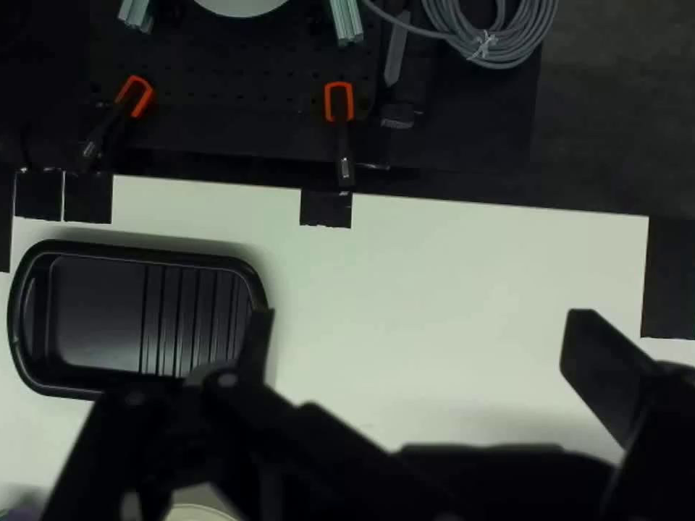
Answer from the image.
Q: I need to know which is nearer the camera, the spot at (x=251, y=137) or the spot at (x=274, y=485).
A: the spot at (x=274, y=485)
Q: I'd like the distance from the camera to the spot at (x=64, y=239). (in centimetres)
A: about 50.4 cm
Q: Which is nearer to the camera, would you say: the spot at (x=311, y=174) or the spot at (x=286, y=425)?
A: the spot at (x=286, y=425)
Q: The spot at (x=392, y=189) to the spot at (x=274, y=485), how far? (in centimetres)
A: about 48.6 cm
Q: Find the distance between the spot at (x=392, y=189) and the camera. (in centimetres)
A: about 56.5 cm
Q: From this vantage point, how far off is the spot at (x=691, y=214)? (in centimetres)
A: about 132.1 cm
Q: How much distance lies between the spot at (x=64, y=239) and the spot at (x=286, y=425), point to point? (in centimetres)
A: about 49.2 cm
Q: For the log: distance between the spot at (x=311, y=174) and the spot at (x=691, y=214)? (in centimetres)
A: about 114.7 cm
